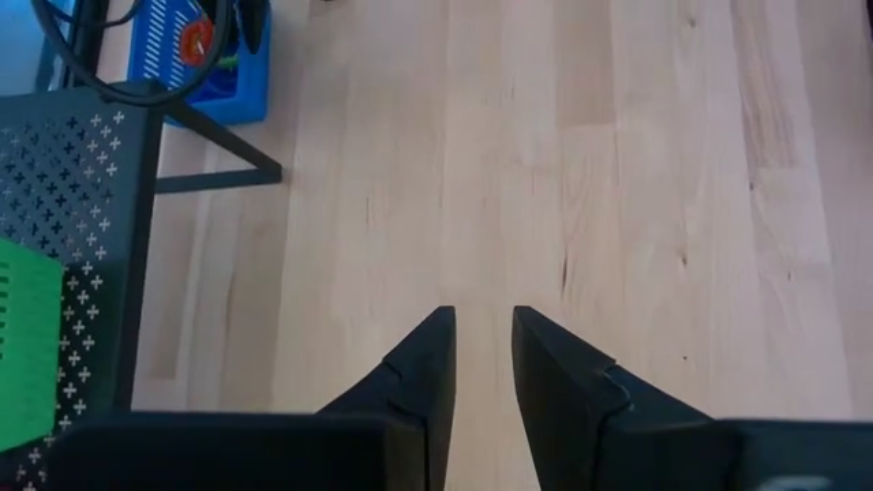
Which side of the fingers is the green basket at [32, 273] on, and how far over?
Answer:
21.8 cm left
Estimate the sideways and vertical offset of the blue basket at [225, 107] from the gripper's line of sight.
Answer:
19.6 cm left, then 4.2 cm up
In the direction the gripper is pointing, how far off is the green basket at [32, 273]?
Answer:
10.8 cm
How much distance separates the camera from the blue basket at [225, 107]?
Answer:
37.7 cm
